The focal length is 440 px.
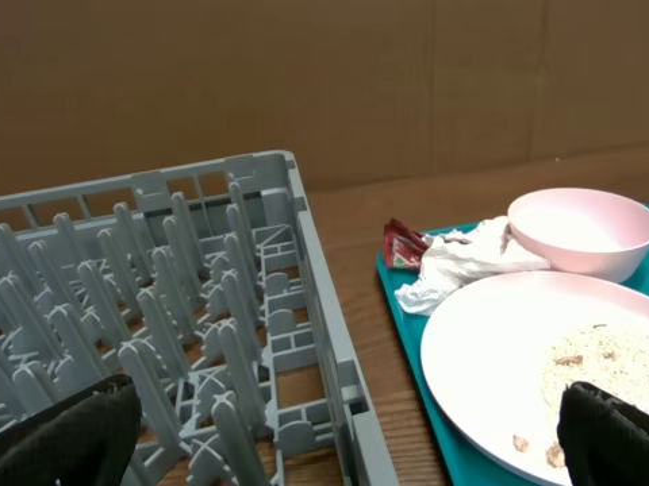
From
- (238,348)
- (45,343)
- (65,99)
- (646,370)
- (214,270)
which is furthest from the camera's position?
(65,99)

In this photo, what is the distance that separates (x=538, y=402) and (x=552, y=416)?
0.011 meters

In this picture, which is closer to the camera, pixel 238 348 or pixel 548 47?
pixel 238 348

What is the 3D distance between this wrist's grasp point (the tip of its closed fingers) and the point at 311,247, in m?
0.191

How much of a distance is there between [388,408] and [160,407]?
14.2 centimetres

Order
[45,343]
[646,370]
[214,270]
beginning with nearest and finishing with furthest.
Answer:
[646,370] → [45,343] → [214,270]

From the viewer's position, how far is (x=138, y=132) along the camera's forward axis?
22.22 inches

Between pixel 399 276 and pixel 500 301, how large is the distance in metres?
0.100

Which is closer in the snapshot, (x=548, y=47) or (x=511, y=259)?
(x=511, y=259)

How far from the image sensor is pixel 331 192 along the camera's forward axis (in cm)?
60.9

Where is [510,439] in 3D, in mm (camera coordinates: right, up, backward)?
(109, -116, -250)

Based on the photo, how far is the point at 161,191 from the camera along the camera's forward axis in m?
0.463

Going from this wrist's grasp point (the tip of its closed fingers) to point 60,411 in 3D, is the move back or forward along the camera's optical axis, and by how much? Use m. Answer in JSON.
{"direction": "back", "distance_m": 0.019}

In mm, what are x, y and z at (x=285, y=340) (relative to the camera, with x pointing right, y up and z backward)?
(-29, -74, -336)

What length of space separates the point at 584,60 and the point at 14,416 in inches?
27.45

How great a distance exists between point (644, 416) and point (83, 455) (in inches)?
3.87

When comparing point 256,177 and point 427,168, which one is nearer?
point 256,177

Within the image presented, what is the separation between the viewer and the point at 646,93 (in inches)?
22.73

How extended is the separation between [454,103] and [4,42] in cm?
52.9

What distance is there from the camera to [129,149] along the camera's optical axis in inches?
22.59

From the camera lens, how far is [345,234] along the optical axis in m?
0.501

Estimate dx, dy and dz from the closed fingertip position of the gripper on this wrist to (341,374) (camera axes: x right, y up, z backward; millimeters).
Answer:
(3, -25, -101)

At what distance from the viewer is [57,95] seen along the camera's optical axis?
0.535m

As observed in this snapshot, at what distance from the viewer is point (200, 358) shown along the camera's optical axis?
352mm

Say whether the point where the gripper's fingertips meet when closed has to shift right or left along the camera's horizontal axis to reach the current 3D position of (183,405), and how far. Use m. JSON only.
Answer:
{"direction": "left", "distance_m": 0.099}

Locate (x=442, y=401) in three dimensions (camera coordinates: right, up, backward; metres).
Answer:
(0.074, -0.099, -0.268)

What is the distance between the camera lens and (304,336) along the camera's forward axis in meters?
0.337
